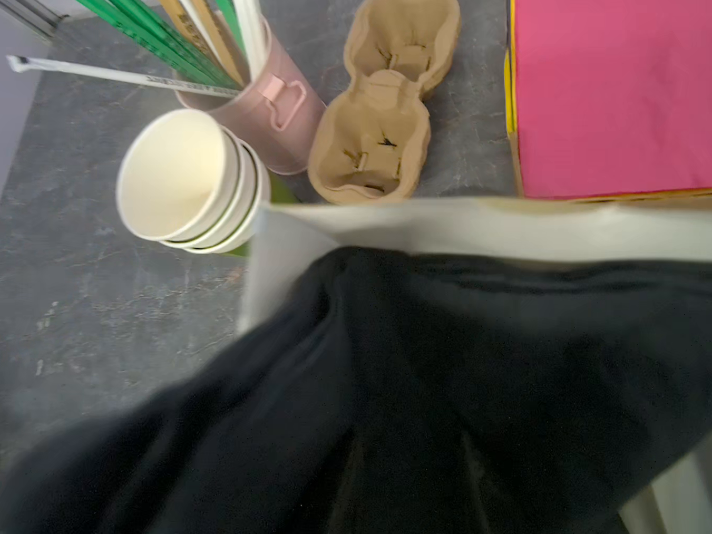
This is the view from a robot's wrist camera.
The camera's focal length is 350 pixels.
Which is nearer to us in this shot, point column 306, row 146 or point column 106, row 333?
Point column 306, row 146
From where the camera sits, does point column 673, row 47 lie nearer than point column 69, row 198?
Yes
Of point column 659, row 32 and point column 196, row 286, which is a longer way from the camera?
Point column 196, row 286
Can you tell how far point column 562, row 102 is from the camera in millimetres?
256 mm
